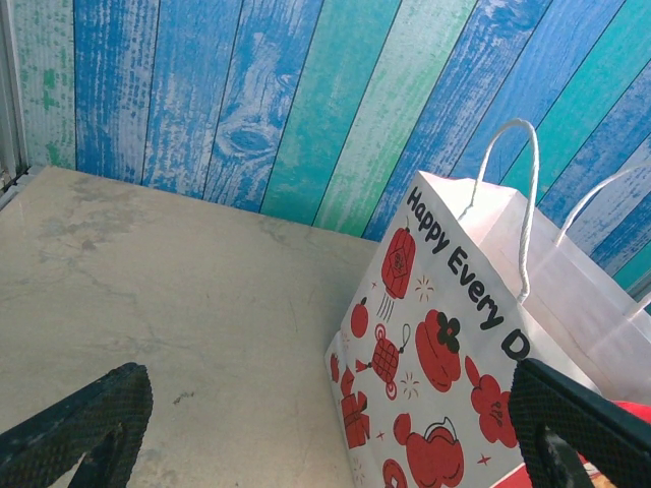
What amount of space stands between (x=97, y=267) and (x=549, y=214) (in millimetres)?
744

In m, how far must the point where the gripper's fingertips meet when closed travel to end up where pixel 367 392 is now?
0.291

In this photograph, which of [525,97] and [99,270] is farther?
[525,97]

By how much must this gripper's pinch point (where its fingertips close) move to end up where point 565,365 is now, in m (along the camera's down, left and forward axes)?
(0.027, -0.118, 0.101)

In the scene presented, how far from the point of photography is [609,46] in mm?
559

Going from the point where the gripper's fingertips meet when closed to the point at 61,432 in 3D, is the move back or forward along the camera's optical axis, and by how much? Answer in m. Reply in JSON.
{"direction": "back", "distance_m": 0.030}

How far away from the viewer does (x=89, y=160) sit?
0.594 meters

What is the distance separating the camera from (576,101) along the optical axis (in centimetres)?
60.6

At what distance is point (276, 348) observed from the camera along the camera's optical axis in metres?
0.468

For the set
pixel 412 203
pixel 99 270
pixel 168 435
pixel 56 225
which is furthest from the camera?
pixel 56 225

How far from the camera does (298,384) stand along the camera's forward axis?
441mm

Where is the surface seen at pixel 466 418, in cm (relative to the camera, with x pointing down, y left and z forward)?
(11.2, -8.9, 25.3)

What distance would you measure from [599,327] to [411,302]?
137 millimetres

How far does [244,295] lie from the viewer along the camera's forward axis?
514mm

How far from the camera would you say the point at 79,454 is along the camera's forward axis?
70 mm

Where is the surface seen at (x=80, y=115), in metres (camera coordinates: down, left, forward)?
(-0.182, 0.348, 0.554)

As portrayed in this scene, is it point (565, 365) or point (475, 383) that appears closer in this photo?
point (565, 365)

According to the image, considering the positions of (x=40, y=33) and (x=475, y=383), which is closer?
(x=475, y=383)

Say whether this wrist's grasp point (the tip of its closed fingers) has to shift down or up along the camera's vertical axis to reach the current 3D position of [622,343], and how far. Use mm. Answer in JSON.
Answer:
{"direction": "down", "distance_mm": 35}

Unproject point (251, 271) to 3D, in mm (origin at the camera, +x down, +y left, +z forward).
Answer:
(38, 104, 550)

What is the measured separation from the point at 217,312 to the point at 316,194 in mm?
279

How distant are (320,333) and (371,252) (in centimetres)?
22.1

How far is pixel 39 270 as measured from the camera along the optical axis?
0.436m

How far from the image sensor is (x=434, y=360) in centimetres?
28.8

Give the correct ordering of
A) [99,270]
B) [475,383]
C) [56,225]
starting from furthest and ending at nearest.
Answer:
[56,225] → [99,270] → [475,383]

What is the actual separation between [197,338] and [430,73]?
471 mm

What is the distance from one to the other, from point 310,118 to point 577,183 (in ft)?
1.600
